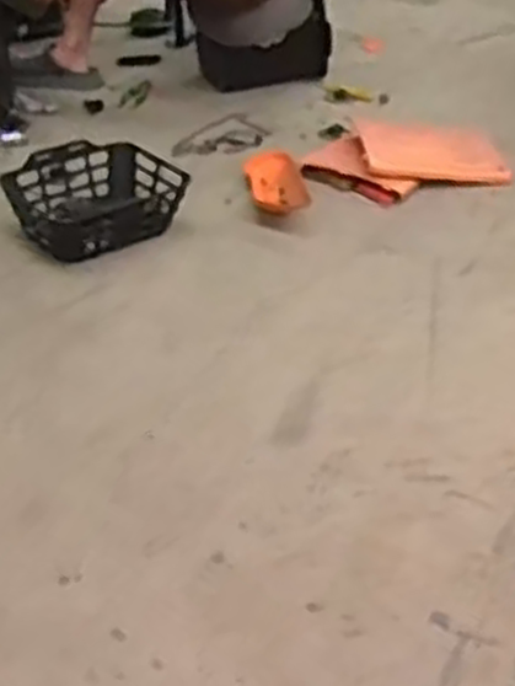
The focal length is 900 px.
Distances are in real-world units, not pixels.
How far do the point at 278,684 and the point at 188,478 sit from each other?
1.143 ft

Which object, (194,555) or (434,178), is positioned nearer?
(194,555)

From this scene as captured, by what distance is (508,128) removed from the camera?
2.39 metres

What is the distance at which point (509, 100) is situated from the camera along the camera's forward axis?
248.8cm

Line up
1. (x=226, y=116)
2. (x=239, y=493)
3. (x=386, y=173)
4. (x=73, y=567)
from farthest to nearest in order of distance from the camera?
(x=226, y=116) → (x=386, y=173) → (x=239, y=493) → (x=73, y=567)

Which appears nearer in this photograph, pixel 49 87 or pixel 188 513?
pixel 188 513

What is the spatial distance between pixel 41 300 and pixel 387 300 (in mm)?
604

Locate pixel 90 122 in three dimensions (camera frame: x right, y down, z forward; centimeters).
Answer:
(-41.0, -52.9, 227.2)

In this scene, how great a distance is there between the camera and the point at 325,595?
3.495ft

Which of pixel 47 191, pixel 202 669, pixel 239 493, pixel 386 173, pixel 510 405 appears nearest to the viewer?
pixel 202 669

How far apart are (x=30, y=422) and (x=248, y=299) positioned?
49.6 centimetres

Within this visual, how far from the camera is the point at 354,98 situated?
243.4cm

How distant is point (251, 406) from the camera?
4.476 feet

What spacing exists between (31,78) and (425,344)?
1.42 metres

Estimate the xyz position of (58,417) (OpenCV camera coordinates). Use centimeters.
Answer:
(-29.7, 11.0, 133.0)

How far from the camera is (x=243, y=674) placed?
0.96 m

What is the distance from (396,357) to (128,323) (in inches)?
17.53

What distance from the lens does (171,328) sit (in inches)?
60.03

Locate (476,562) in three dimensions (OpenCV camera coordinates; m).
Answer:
(0.271, 0.273, 1.128)

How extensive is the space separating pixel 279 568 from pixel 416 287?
736mm

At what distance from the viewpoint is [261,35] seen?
2.34m

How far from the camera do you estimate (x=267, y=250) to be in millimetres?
1817

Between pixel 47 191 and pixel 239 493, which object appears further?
pixel 47 191
